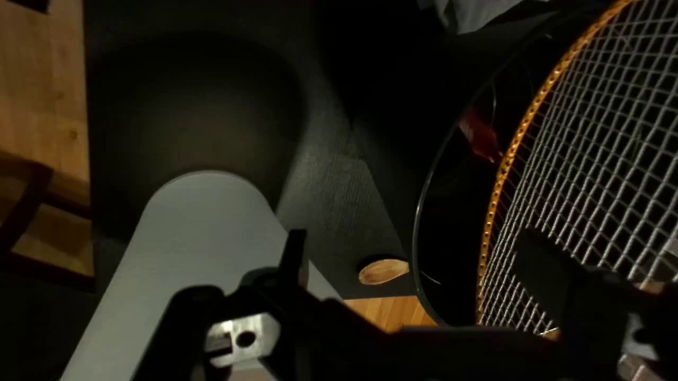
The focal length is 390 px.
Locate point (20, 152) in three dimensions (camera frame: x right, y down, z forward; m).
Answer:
(-0.878, -0.109, 1.067)

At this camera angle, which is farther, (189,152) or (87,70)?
(189,152)

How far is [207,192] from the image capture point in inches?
16.39

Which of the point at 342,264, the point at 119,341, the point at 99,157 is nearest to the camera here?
the point at 119,341

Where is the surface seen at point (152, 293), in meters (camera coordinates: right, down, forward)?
(-0.129, 0.070, 0.266)

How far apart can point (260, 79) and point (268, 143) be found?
78mm

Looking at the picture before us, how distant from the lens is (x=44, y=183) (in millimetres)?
1082

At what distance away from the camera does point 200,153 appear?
457 millimetres

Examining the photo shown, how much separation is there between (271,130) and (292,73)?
7.2 centimetres

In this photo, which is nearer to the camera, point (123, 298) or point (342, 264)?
point (123, 298)

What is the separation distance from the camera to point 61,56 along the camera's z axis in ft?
3.28

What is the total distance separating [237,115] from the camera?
45.0 centimetres

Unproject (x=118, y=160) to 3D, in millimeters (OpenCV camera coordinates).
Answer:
(-246, -36, 431)

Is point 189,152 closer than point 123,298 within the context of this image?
No

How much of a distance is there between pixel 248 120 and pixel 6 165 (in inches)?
40.02

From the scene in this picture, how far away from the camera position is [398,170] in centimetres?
28.5

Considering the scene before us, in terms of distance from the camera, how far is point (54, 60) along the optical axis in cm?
99.9

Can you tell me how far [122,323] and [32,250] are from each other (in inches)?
49.97

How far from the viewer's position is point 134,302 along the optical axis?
0.853 ft

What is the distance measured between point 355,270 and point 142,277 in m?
0.38

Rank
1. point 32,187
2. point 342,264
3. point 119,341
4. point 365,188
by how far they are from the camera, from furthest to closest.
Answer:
point 32,187
point 342,264
point 365,188
point 119,341

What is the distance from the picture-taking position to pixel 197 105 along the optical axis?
43.1 centimetres

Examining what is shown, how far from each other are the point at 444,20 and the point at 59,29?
995 mm
